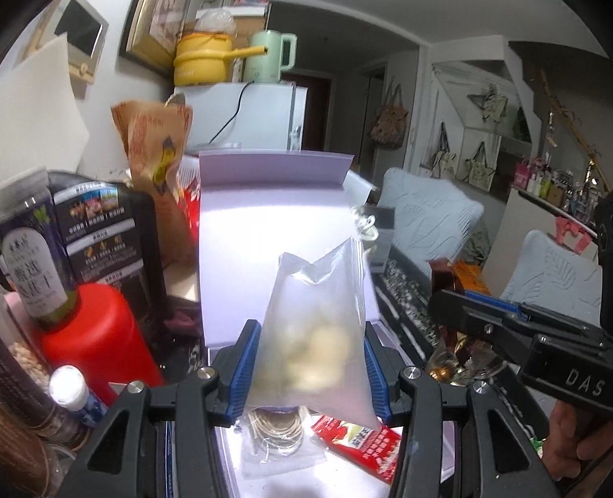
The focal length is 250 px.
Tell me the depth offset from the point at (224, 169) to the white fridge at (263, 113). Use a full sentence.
Behind the point at (224, 169), at a greater camera distance, sits the white fridge at (263, 113), by 49.3cm.
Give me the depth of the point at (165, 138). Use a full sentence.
In camera coordinates, the point at (165, 138) has a depth of 20.2cm.
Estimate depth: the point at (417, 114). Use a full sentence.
Measured from the camera, the point at (417, 114) is 159.1cm away.
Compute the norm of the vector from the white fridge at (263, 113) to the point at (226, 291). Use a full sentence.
From the white fridge at (263, 113) to the point at (226, 291) it is 77.8cm.
